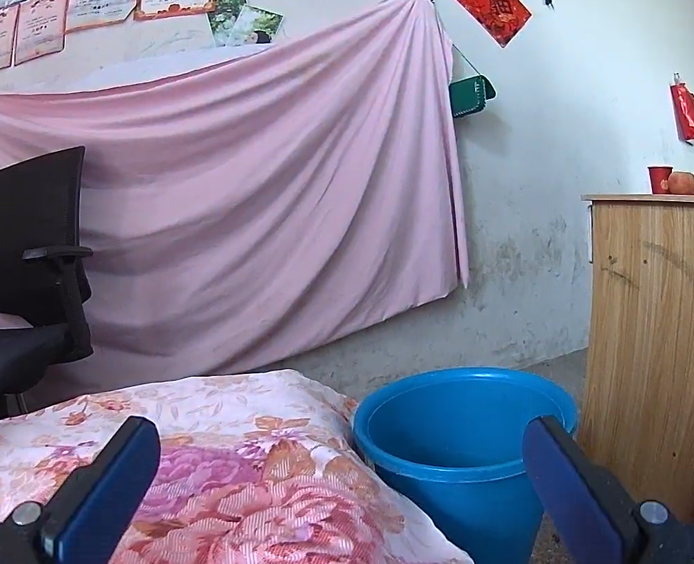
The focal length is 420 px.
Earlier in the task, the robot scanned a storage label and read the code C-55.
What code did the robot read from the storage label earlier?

C-55

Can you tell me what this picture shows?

A gripper's two fingers reach into a lived-in room with a floral-covered surface, a large blue bucket, a black office chair, a wooden cabinet and a pink cloth hung on the wall.

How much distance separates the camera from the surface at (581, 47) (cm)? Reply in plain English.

About 162.6 centimetres from the camera.

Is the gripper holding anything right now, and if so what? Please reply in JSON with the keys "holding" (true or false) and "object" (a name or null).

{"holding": false, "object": null}

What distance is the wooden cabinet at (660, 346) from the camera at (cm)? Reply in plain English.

That's 66.1 centimetres.

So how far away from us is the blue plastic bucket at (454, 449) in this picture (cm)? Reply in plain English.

Looks like 57.7 centimetres.

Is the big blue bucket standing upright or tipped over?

It is standing upright.

